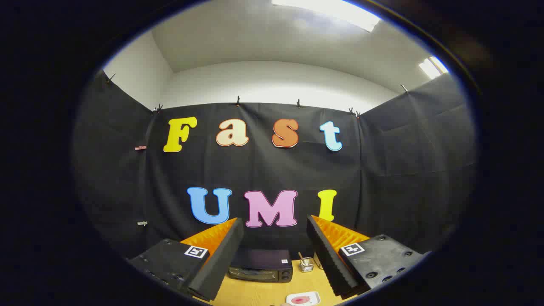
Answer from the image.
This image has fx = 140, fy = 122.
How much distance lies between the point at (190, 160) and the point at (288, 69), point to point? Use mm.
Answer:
1837
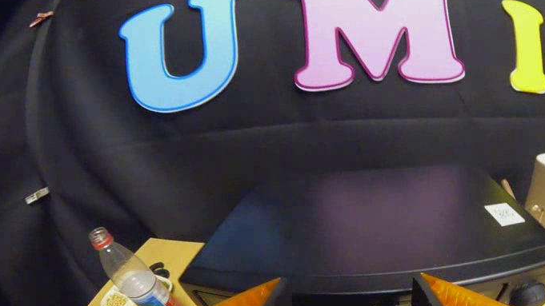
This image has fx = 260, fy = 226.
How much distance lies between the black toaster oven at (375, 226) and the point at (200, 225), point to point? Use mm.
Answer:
541
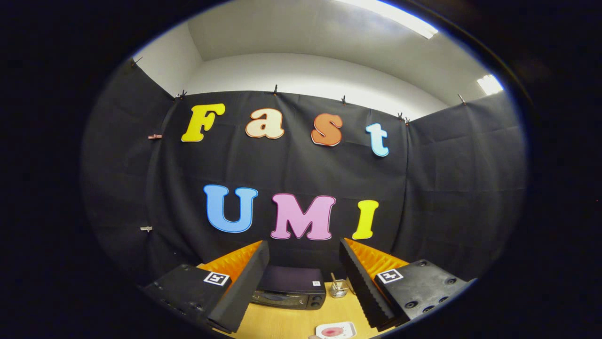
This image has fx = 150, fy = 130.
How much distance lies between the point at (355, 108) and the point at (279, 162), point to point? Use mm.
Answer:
709
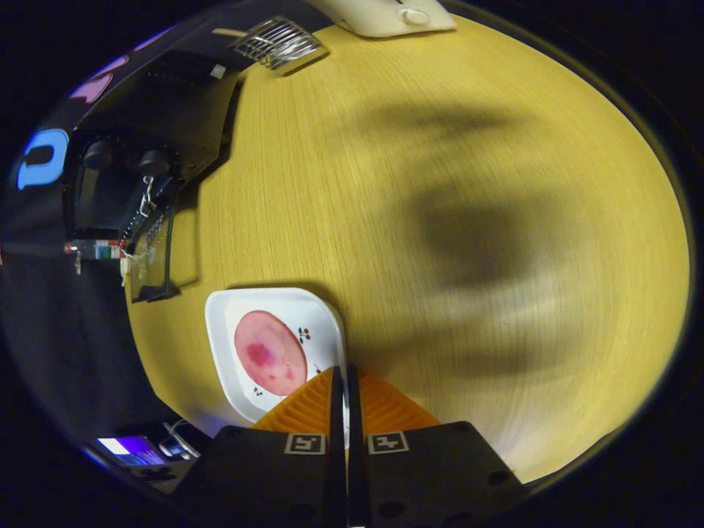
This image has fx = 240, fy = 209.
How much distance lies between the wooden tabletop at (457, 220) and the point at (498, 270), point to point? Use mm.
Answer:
44
